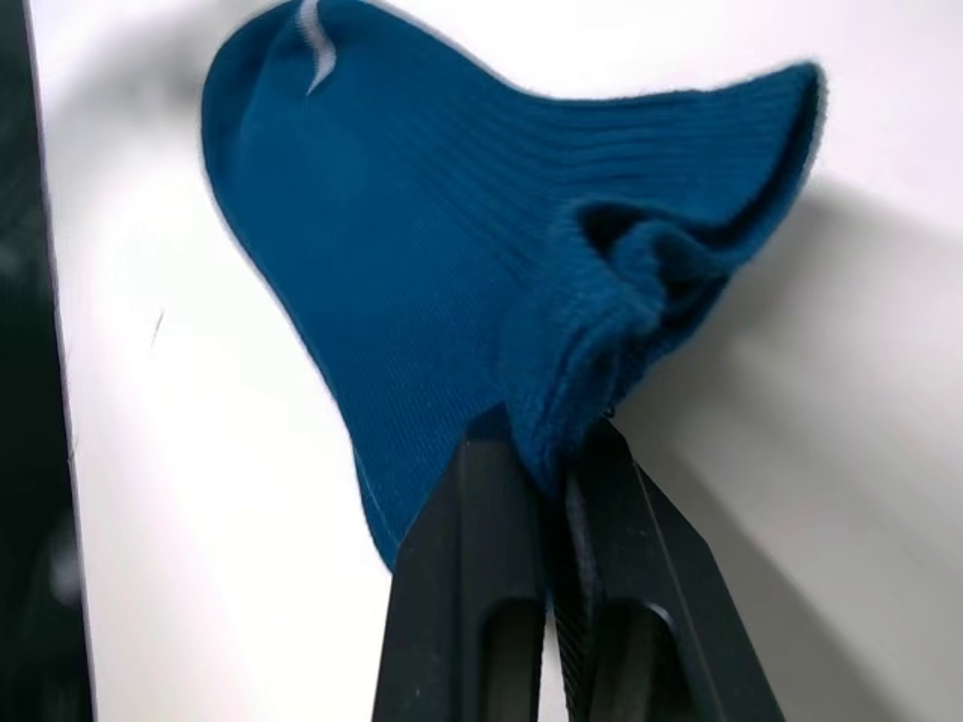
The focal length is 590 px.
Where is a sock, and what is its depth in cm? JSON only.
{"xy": [473, 244], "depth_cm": 12.9}
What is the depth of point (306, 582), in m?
0.122
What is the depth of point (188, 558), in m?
0.142
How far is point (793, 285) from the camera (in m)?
0.097
